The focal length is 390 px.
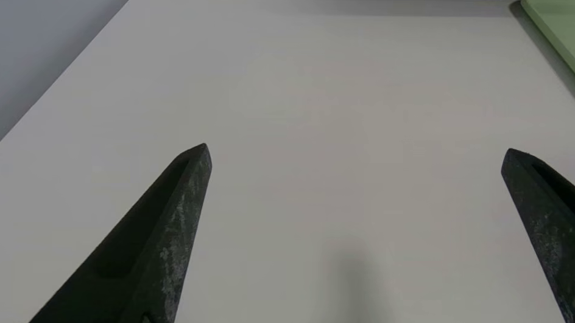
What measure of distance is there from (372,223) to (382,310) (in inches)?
1.94

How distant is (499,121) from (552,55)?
0.405 ft

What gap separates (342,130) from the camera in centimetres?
26.6

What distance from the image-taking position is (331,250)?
198 millimetres

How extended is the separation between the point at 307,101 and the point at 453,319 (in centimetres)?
18.1

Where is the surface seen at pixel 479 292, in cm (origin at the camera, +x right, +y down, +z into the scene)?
(9.0, 6.2, 17.4)

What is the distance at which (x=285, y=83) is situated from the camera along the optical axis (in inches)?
12.34

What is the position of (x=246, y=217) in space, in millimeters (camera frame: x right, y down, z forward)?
(-22, 31, 218)

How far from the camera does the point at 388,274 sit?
7.31 inches

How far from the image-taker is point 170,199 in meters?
0.098

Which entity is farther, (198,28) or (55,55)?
(198,28)

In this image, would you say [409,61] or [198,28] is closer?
[409,61]

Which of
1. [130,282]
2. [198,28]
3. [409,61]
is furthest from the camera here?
[198,28]

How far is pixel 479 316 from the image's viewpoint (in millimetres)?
167

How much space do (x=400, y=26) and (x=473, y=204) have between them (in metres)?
0.226

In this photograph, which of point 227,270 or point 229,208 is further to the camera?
point 229,208

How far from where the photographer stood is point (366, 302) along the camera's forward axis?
6.94 inches

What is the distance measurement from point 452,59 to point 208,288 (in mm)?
270

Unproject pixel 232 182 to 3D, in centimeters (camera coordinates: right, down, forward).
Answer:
(-3.2, 1.3, 23.9)

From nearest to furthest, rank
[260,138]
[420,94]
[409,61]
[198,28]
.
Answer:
[260,138] → [420,94] → [409,61] → [198,28]

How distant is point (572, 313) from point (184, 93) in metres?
0.283

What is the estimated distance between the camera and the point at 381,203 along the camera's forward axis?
0.716 feet

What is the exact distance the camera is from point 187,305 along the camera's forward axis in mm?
184
